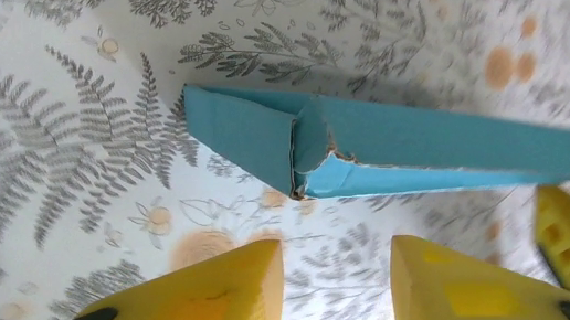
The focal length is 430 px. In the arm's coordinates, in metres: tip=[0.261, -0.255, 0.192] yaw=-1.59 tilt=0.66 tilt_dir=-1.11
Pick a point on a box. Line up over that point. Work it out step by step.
Box: at (309, 145)
Going straight down, the gripper lands at: (156, 123)
Offset right in the image ≈ 0.019 m
Offset up in the image ≈ 0.013 m (as if seen from straight overhead; perspective puts the point's pixel below the landing spot)
Image right, in the arm's axes = (cos(yaw), sin(yaw)) = (cos(-1.59), sin(-1.59)) = (-0.019, -1.000)
Image up, in the arm's axes = (-sin(yaw), cos(yaw)) = (1.000, -0.019)
Move = offset right × image right + offset up × image up = 0.019 × (-0.019, -1.000) + 0.013 × (1.000, -0.019) = (0.013, -0.019) m
New position = tip + move = (0.261, -0.255) + (0.013, -0.019) = (0.274, -0.274) m
Length of the move = √(0.013² + (-0.019)²) = 0.023 m
Lined up before the move (within 0.02 m)? 0.023 ≥ 0.02, so no
